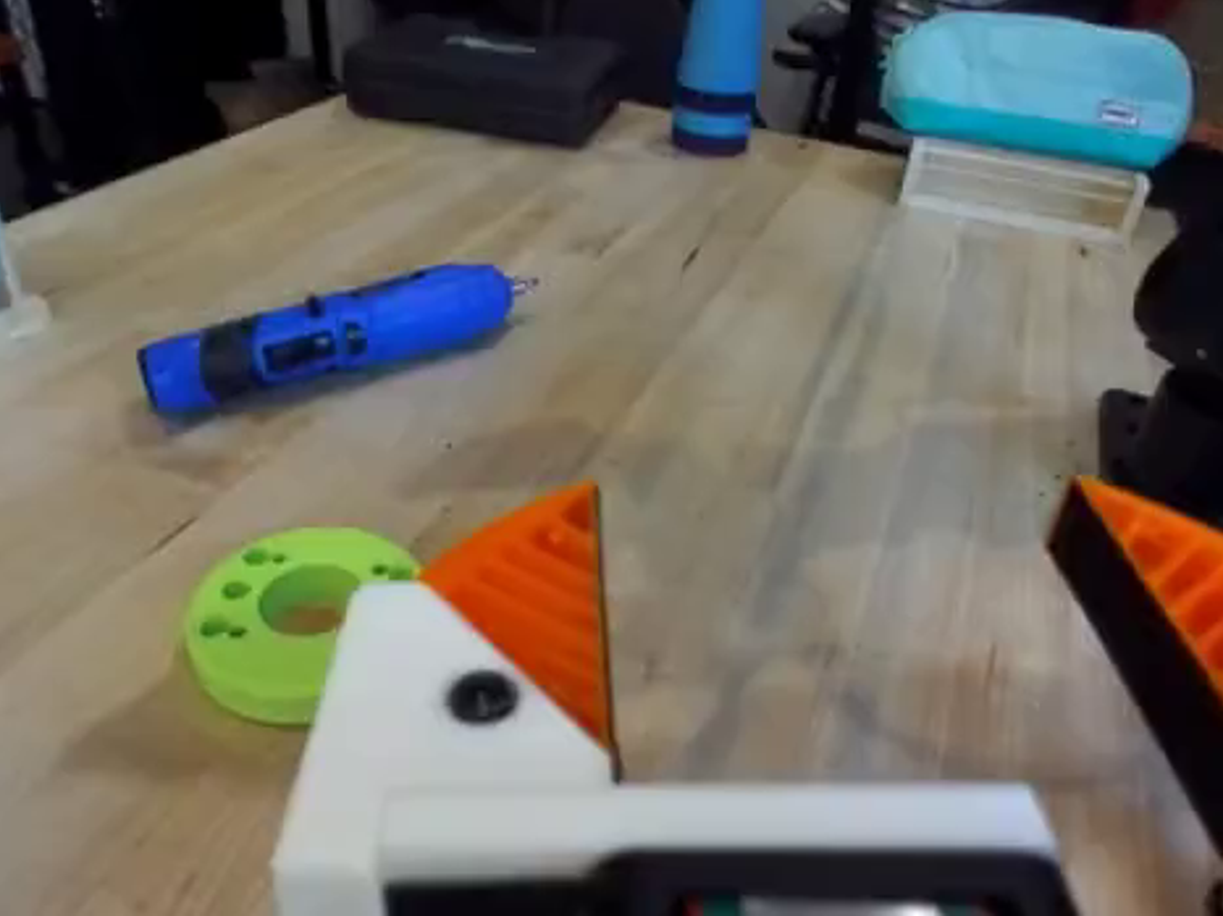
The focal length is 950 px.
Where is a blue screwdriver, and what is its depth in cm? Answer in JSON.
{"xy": [413, 316], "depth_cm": 51.5}
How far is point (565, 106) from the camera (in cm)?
84.2
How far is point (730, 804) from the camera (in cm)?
11.0
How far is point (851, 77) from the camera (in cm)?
160.0
